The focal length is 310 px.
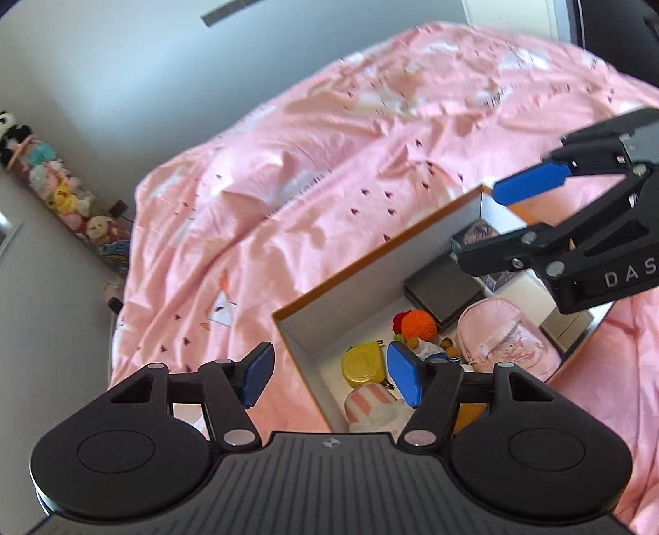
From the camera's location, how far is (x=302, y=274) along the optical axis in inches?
16.84

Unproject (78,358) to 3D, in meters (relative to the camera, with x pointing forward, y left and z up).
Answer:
(1.115, 1.239, -0.398)

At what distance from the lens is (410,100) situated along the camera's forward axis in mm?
665

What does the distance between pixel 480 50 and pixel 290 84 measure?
120.7cm

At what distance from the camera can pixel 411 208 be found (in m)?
0.417

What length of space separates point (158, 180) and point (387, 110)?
0.709 metres

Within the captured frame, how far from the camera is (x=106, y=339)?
53.36 inches

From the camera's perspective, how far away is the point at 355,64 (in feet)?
2.953

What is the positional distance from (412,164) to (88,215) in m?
1.789

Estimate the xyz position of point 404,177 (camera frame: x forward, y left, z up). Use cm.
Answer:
(45.1, -11.6, 15.4)

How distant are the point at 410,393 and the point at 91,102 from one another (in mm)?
2008

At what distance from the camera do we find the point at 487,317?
10.91 inches

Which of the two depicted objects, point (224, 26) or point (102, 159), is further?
point (102, 159)

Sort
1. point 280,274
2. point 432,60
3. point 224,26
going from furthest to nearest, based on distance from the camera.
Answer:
1. point 224,26
2. point 432,60
3. point 280,274

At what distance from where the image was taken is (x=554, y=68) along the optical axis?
1.705ft

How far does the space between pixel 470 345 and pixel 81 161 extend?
2.095m

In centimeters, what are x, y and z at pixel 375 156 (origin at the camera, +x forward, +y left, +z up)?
(52.0, -8.3, 21.8)

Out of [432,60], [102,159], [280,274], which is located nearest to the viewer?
[280,274]

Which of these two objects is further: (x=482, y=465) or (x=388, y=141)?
(x=388, y=141)

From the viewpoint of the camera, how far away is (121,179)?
1533 mm

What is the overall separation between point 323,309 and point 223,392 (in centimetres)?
24.6

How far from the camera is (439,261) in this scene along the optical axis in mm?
356

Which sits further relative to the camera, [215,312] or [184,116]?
[184,116]
